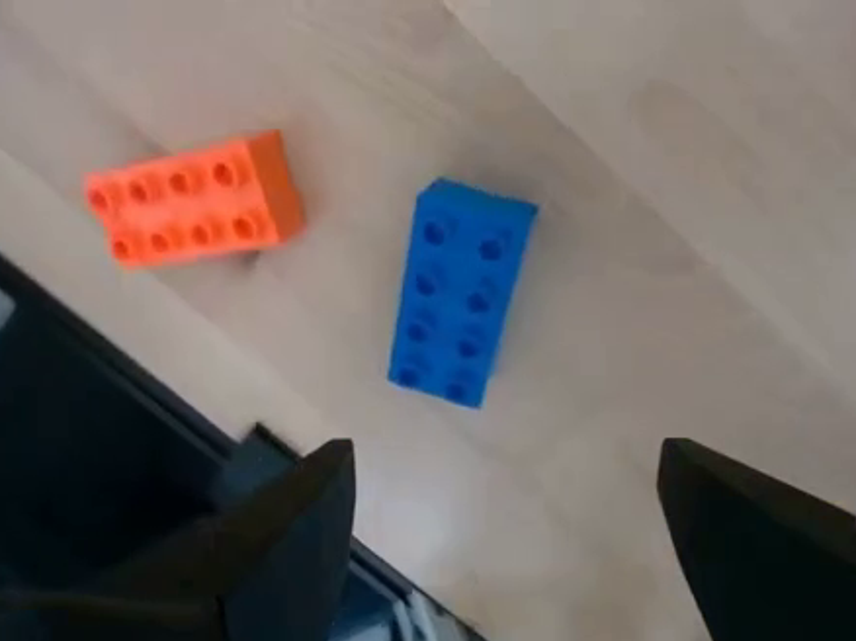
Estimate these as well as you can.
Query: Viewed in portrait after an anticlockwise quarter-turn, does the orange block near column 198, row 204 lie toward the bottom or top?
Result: bottom
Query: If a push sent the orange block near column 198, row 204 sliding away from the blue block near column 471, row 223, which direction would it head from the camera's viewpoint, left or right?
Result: left
